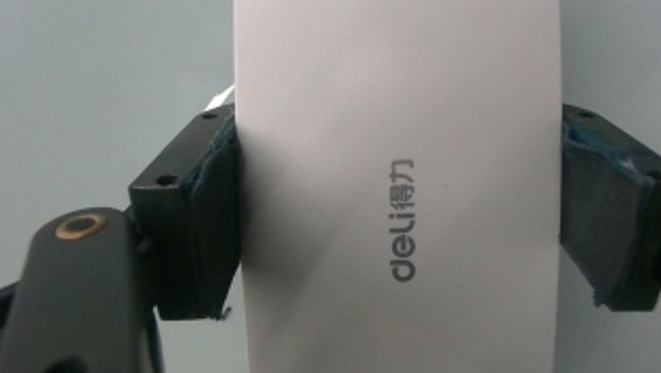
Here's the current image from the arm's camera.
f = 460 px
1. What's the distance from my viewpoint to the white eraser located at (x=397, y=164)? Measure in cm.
9.8 centimeters, roughly.
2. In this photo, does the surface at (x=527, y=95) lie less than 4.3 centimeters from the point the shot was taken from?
No
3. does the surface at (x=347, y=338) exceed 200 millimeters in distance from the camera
No
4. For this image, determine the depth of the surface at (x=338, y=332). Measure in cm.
10.3 centimeters or so.
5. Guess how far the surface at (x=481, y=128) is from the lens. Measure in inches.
3.8 inches.
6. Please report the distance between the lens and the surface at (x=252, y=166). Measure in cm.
The surface at (x=252, y=166) sits about 10.1 centimeters away.
